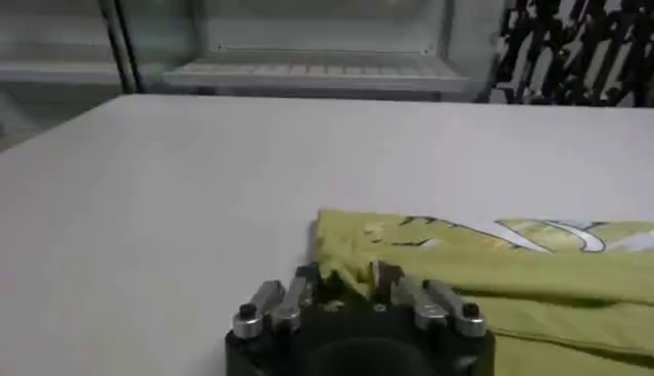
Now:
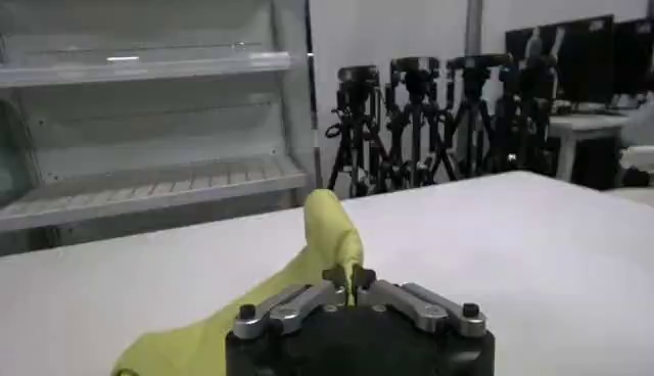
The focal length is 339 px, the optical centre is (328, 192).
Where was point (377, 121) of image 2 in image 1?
[576, 26]
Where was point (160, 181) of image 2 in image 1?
[314, 63]
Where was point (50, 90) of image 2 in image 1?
out of view
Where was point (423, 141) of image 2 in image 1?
[617, 63]
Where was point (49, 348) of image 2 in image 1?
[294, 171]
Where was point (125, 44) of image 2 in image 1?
out of view
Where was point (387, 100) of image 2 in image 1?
[593, 1]
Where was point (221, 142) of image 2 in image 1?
[372, 33]
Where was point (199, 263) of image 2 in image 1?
[403, 133]
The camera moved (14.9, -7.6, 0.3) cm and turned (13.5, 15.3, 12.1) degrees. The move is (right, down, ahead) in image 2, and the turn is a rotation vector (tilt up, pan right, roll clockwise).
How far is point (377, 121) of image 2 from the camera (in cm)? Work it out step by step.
In image 1: (576, 26)
Lens distortion: small
Corrected for the turn = (576, 26) rotated by (-13.5, -15.3, -12.1) degrees = (420, 100)
Shift in x = 420 - 377 = 43 px
Pixels from centre = 420 - 328 = 92 px
Depth = (focal length * move right - pixels from centre * move ahead) / shift = (339 * 14.9 - 92 * 0.3) / 43 = (5051.1 - 27.6) / 43 = 5023.5 / 43 = 116.8 cm
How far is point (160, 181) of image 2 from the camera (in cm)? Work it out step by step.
In image 1: (314, 63)
Lens distortion: small
Corrected for the turn = (314, 63) rotated by (-13.5, -15.3, -12.1) degrees = (205, 159)
Shift in x = 205 - 160 = 45 px
Pixels from centre = 205 - 328 = -123 px
Depth = (focal length * move right - pixels from centre * move ahead) / shift = (339 * 14.9 - (-123) * 0.3) / 45 = (5051.1 - (-36.9)) / 45 = 5088 / 45 = 113.1 cm
